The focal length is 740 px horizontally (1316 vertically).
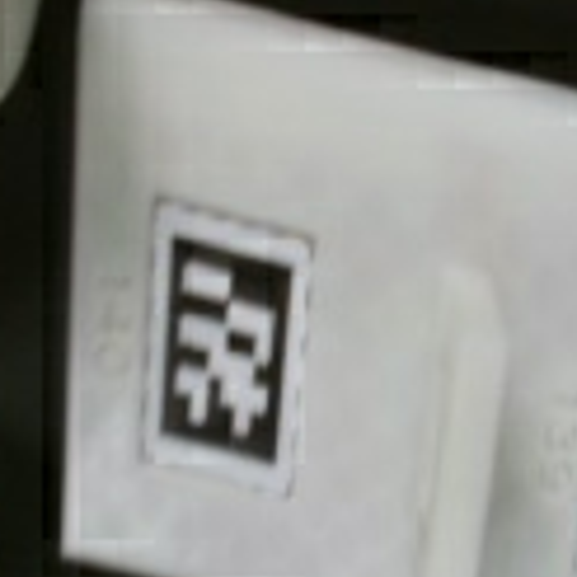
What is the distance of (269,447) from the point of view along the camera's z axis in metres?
0.13

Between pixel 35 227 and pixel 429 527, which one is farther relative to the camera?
pixel 35 227

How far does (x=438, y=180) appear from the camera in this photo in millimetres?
117

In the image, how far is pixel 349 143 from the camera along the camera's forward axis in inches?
4.62

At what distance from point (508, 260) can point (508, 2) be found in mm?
25

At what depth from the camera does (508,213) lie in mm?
117

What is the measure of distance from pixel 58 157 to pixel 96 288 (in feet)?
0.06

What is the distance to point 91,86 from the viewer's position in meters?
0.12

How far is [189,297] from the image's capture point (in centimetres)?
12.3

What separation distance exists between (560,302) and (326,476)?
0.04 meters

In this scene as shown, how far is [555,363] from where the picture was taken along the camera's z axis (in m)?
0.12

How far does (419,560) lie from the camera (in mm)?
123

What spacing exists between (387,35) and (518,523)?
52 millimetres

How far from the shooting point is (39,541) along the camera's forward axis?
0.476 ft

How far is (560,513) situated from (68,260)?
9.0 cm

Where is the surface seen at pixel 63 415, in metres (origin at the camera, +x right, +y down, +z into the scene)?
(-0.042, 0.013, 0.141)

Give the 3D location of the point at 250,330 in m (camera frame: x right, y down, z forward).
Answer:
(-0.006, 0.004, 0.123)

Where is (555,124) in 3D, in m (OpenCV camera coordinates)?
(0.042, -0.014, 0.115)
